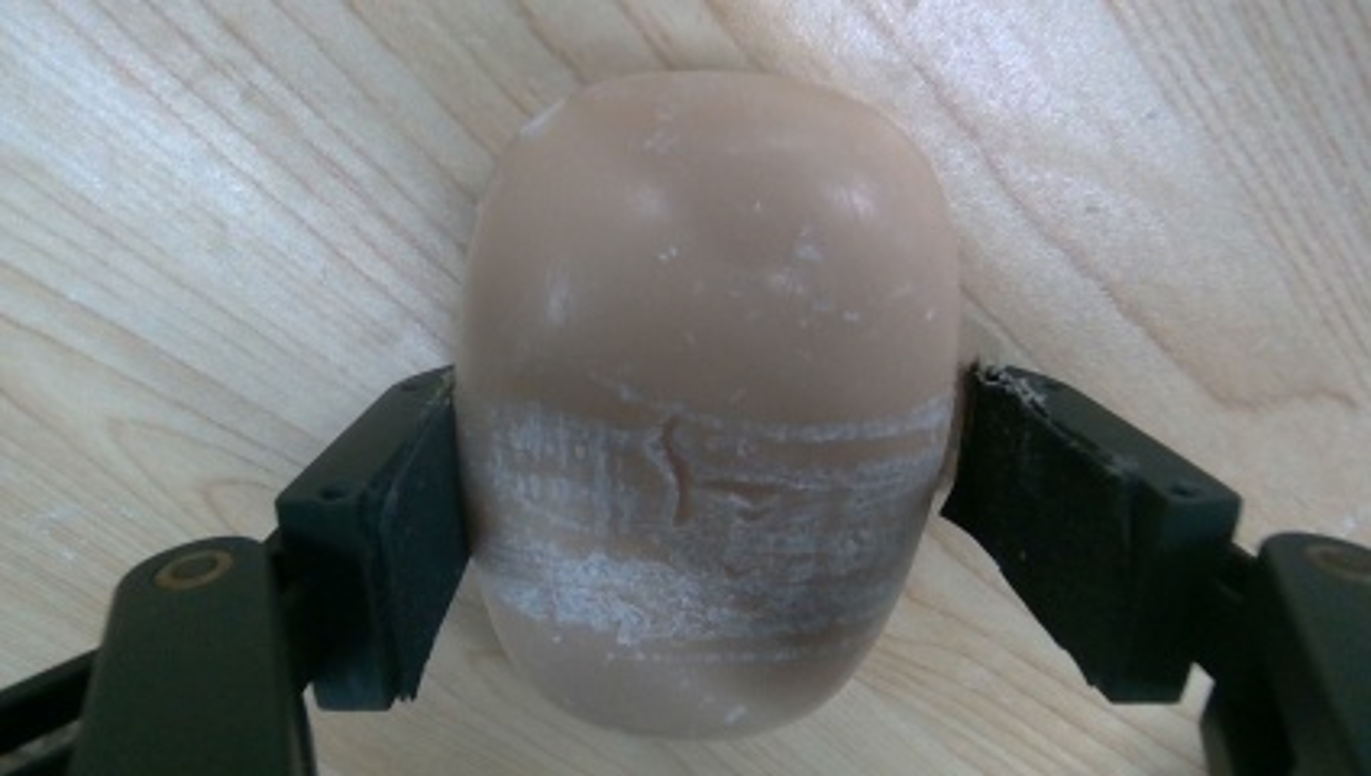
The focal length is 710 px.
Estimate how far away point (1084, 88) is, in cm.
8.3
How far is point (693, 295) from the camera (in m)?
0.07
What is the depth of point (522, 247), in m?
0.07
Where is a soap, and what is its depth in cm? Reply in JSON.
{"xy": [706, 360], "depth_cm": 6.8}
